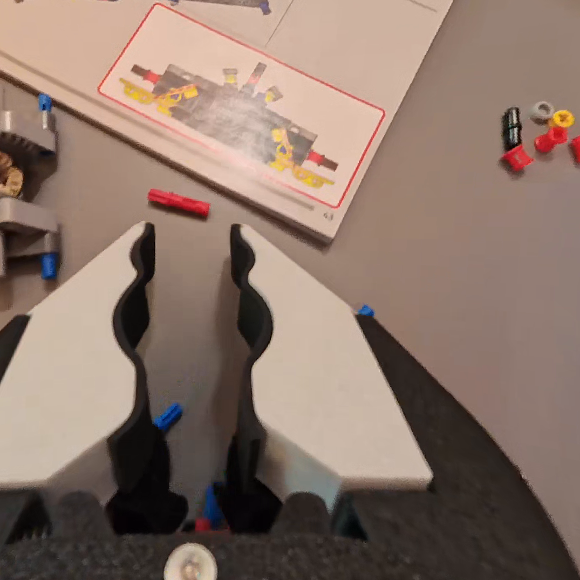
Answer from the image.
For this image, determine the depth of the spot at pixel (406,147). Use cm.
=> About 18.5 cm
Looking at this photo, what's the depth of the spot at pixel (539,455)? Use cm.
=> About 17.4 cm
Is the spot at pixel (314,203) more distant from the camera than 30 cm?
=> No
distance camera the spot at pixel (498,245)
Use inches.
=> About 7.3 in
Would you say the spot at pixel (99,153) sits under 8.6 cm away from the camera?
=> No
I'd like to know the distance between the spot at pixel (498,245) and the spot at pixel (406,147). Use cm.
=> About 5.1 cm
